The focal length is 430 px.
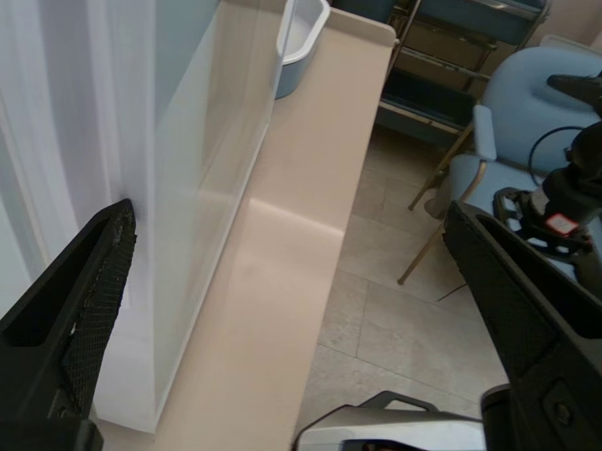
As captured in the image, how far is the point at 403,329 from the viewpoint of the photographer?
166.6 cm

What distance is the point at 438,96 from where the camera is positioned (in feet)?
7.348

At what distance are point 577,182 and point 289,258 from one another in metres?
0.505

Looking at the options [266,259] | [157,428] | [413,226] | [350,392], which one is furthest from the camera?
[413,226]

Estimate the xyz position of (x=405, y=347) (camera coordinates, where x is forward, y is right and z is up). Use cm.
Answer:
(161.7, 37.2, -44.1)

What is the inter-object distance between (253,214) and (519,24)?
164.7cm

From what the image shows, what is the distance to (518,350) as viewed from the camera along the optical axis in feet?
0.314

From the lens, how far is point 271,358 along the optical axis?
14.57 inches

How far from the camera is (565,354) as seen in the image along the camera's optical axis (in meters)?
0.082

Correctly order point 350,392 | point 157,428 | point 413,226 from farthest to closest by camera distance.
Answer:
point 413,226 → point 350,392 → point 157,428

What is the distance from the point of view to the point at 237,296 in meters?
0.401

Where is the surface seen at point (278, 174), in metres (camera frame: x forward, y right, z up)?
(0.535, -0.029, 0.063)

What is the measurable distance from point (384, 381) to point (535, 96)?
1.077 metres

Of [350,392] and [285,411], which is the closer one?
[285,411]

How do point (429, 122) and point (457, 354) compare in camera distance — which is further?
point (429, 122)

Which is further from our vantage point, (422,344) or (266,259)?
(422,344)

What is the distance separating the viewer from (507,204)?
77.1 cm

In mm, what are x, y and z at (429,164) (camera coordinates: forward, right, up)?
(2441, 687, 331)

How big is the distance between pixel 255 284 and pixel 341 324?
4.035 feet

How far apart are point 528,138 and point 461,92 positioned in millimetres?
825

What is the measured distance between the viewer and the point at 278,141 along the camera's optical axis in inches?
22.85

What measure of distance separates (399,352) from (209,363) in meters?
1.356

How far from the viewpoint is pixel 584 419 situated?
0.077 m
